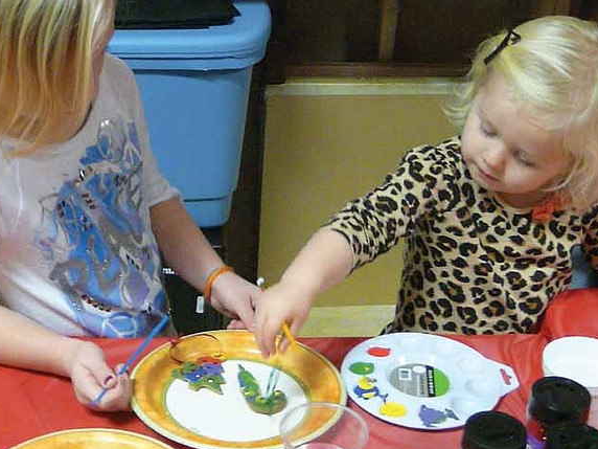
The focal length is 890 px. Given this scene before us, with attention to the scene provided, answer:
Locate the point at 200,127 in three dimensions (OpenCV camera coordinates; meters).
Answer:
(-0.21, -0.21, 1.87)

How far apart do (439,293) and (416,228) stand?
0.10 m

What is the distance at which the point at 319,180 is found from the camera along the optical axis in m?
2.36

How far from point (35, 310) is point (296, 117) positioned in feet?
4.00

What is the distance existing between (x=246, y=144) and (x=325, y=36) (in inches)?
14.0

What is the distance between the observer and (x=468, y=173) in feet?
4.24

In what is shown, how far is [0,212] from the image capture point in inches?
41.8

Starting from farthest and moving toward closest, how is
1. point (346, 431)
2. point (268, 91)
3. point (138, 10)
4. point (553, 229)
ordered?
point (268, 91), point (138, 10), point (553, 229), point (346, 431)

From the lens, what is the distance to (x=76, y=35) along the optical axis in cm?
97

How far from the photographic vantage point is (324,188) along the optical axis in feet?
7.79

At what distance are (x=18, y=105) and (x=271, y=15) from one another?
1.19 metres

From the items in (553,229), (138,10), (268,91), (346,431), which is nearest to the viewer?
(346,431)

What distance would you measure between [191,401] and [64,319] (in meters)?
0.26

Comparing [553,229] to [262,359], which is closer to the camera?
[262,359]

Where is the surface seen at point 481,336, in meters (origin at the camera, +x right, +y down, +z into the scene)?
(0.24, 0.14, 1.16)

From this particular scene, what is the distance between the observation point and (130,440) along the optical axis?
93 cm

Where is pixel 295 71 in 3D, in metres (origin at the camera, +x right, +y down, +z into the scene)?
(-0.01, -0.39, 2.25)

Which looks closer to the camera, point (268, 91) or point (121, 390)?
point (121, 390)

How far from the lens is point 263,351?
1026mm

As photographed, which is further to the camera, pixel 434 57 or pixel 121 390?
pixel 434 57

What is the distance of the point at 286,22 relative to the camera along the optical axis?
229cm

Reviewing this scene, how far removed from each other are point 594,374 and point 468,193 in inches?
14.6

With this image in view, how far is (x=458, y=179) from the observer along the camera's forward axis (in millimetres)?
1291
